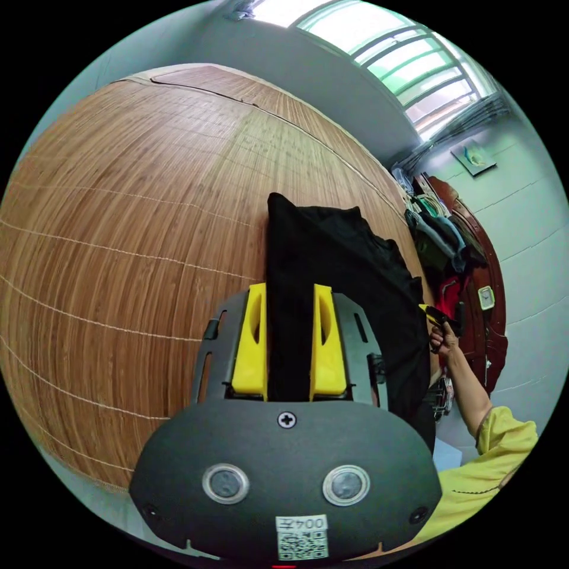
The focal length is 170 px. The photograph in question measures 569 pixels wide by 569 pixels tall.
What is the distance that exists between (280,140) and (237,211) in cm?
29.5

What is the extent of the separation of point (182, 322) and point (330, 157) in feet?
1.978

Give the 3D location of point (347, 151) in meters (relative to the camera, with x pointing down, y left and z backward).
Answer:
(-0.668, -0.294, -0.613)

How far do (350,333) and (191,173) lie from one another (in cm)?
26.3

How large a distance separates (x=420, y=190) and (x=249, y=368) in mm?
2401

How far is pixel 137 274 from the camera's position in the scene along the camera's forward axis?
12.1 cm

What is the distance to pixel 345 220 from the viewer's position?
13.29 inches

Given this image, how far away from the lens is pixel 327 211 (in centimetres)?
30.1

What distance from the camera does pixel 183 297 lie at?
14.2 cm

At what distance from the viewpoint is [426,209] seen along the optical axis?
97.0 cm

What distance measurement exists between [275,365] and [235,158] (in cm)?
32.0

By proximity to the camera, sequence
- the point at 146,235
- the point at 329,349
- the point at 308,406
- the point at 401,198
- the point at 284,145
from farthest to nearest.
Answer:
the point at 401,198 → the point at 284,145 → the point at 146,235 → the point at 329,349 → the point at 308,406

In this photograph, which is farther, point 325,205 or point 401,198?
point 401,198

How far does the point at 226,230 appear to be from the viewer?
0.610ft

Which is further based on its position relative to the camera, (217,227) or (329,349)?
(217,227)

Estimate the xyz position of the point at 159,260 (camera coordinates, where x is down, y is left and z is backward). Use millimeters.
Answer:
(-29, 125, -137)

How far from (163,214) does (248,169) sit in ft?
0.532

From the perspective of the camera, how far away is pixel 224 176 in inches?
8.06

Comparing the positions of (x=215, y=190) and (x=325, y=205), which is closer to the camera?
(x=215, y=190)

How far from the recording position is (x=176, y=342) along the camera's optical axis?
0.128 metres

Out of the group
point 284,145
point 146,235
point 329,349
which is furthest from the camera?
point 284,145

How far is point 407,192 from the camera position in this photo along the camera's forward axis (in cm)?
133.5

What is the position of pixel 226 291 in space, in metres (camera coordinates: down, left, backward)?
(0.002, 0.062, -0.168)
